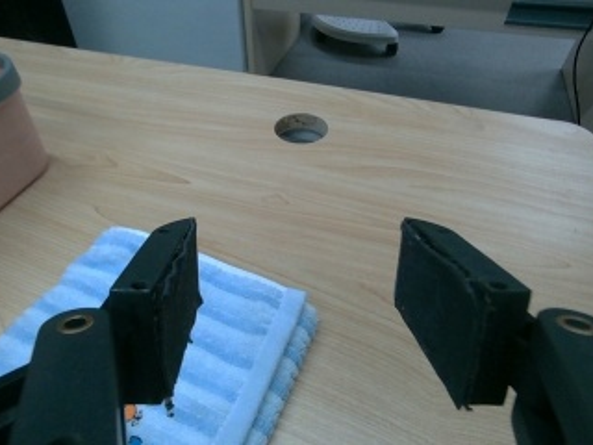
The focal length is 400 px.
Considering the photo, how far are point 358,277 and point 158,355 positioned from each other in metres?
0.200

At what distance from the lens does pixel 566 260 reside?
0.273 m

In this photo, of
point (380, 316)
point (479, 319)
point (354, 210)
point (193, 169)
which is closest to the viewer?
point (479, 319)

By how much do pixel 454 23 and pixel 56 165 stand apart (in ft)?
3.956

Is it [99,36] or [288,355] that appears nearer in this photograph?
[288,355]

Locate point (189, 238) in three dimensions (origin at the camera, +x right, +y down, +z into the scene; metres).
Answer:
(-0.025, 0.004, 0.091)

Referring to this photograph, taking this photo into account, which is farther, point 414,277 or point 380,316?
point 380,316

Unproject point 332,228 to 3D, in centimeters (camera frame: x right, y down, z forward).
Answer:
(2.5, 0.5, 28.8)

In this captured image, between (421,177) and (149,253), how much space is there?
28.2 cm

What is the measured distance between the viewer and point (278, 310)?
21.9cm

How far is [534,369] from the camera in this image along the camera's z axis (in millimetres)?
68

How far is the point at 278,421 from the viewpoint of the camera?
198 millimetres

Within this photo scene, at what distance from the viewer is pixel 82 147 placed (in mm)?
354

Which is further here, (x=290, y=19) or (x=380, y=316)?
(x=290, y=19)

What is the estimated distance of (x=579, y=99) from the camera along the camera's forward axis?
1.439m

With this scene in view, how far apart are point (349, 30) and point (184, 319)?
183.1 centimetres

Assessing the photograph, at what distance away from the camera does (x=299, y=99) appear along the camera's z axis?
0.411m

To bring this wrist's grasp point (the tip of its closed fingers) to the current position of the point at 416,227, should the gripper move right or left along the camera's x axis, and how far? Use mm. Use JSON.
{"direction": "right", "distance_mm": 28}

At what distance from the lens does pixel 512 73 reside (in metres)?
1.637

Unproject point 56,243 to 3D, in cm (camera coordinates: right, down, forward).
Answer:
(-17.1, 1.5, 27.4)

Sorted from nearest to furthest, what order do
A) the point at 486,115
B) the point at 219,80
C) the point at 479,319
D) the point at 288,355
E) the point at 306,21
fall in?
the point at 479,319
the point at 288,355
the point at 486,115
the point at 219,80
the point at 306,21

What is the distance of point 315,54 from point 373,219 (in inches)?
64.06

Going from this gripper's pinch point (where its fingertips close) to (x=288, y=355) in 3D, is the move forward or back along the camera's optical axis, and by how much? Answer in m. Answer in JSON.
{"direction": "forward", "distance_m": 0.096}

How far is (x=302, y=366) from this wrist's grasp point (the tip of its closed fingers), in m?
0.127

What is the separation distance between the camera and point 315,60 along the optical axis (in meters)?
1.716

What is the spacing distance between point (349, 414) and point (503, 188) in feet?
0.705

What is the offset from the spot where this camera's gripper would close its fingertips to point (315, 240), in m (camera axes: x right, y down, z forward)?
(0.013, 0.006, 0.168)
